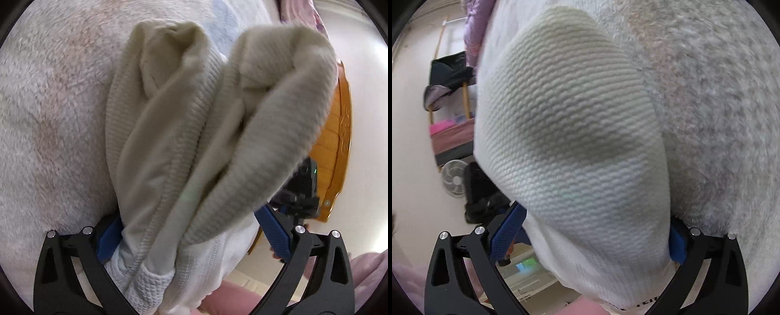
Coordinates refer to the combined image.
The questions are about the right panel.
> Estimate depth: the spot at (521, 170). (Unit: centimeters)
6.0
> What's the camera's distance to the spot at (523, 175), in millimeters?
61
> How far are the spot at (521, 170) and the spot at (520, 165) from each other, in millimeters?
2
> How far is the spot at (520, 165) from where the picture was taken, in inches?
2.4
